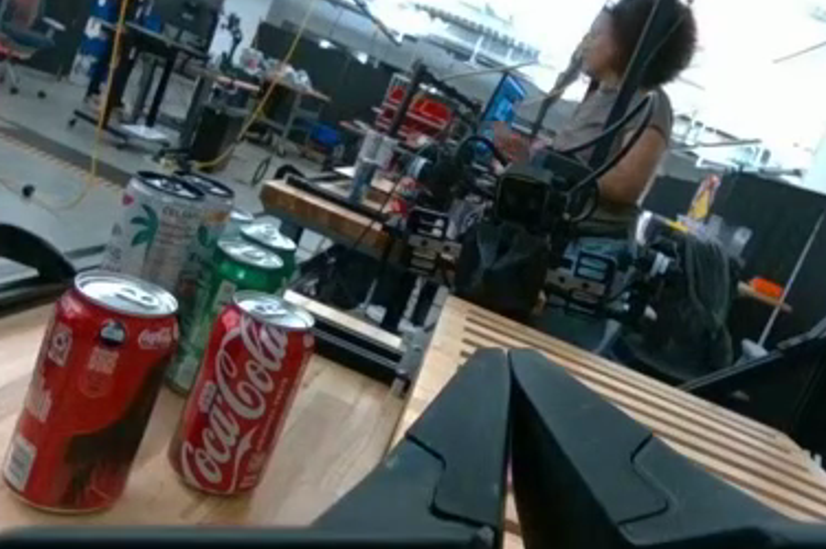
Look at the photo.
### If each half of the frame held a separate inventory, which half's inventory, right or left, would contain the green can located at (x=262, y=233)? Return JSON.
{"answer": "left"}

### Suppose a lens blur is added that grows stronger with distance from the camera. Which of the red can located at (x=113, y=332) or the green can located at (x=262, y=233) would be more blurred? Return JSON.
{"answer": "the green can"}

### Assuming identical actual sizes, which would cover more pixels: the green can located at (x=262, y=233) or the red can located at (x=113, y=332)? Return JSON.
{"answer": "the red can"}

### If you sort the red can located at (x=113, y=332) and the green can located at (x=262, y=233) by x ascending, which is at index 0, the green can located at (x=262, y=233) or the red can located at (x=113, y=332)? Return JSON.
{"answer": "the red can"}

